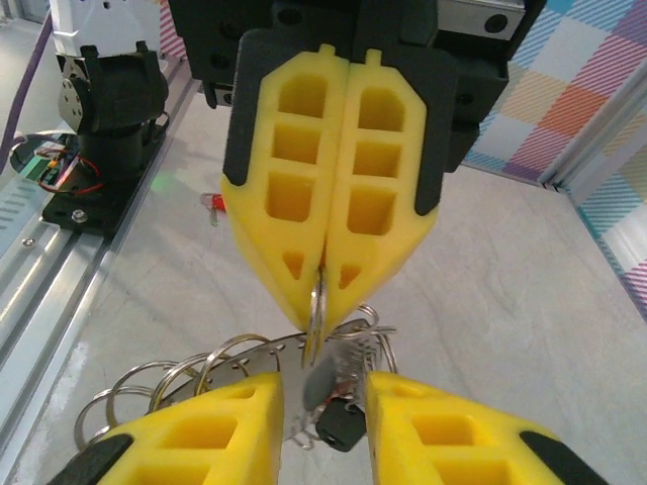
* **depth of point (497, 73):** 124 mm
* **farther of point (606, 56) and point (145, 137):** point (606, 56)
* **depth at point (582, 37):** 640 mm
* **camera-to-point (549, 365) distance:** 462 mm
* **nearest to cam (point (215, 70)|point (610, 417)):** point (215, 70)
